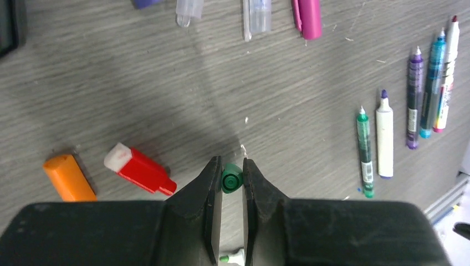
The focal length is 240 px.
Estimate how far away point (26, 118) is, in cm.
10.0
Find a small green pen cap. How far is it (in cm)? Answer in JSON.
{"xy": [232, 174], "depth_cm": 12.7}
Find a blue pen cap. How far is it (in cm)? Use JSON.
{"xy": [425, 132], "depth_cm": 27.0}
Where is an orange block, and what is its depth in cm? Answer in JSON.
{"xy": [61, 167], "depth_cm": 10.5}
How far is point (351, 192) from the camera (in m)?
0.25
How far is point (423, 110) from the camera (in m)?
0.26
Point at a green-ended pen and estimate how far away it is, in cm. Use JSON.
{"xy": [363, 118], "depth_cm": 20.3}
